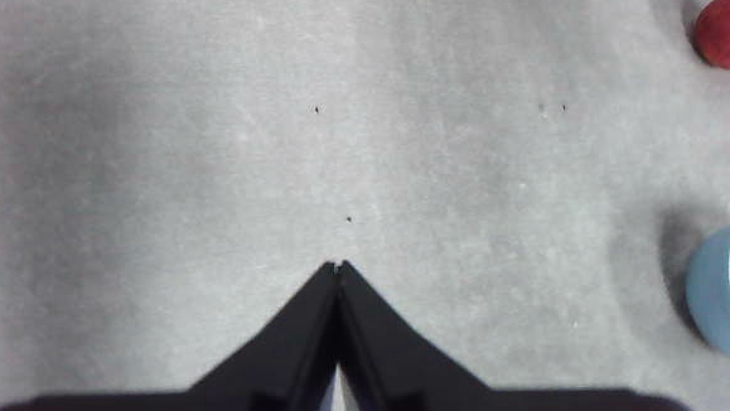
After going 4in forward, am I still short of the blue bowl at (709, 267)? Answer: Yes
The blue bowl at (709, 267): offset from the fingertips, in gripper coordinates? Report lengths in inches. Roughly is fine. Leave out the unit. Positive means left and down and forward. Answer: (-11, 6, 10)
